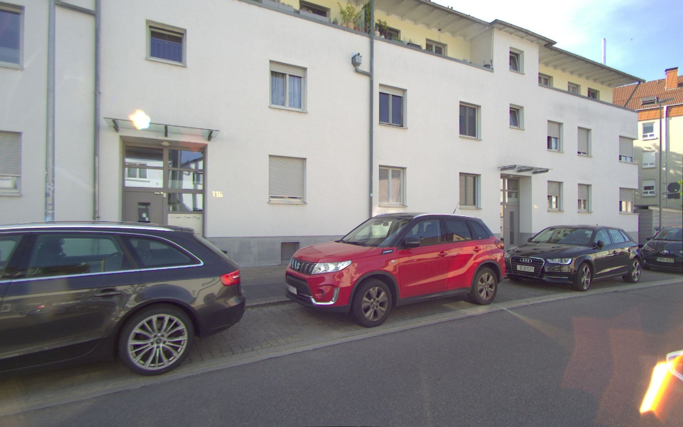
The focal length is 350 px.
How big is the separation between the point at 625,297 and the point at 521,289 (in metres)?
1.78

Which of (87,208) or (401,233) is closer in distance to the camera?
(401,233)

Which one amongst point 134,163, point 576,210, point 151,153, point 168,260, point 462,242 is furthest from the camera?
point 576,210

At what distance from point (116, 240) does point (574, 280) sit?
848cm

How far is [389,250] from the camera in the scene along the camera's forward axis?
5192mm

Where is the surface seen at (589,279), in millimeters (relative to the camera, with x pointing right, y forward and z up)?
(6235, 8887, -1534)

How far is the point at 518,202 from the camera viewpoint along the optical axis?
53.6 ft

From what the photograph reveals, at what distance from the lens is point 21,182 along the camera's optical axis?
7.86m

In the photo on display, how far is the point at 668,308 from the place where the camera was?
19.4 feet

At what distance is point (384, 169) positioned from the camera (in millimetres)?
12496

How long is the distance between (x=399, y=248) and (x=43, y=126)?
336 inches

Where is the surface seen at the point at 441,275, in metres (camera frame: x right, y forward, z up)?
(1.59, 5.71, -0.94)

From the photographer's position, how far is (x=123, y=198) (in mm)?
9278

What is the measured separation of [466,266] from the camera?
19.8 feet

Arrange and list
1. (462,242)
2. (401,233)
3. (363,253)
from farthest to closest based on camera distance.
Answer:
(462,242) > (401,233) > (363,253)

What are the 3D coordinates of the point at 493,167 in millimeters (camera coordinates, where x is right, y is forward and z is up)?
(6304, 14813, 1991)

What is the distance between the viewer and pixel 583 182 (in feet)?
59.2

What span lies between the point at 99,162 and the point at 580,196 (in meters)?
20.7

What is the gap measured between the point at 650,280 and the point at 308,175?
9.52 metres

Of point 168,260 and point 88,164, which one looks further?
point 88,164

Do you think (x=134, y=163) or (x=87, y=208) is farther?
(x=134, y=163)

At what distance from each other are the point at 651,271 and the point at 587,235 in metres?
4.23

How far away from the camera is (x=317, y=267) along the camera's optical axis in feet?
16.6
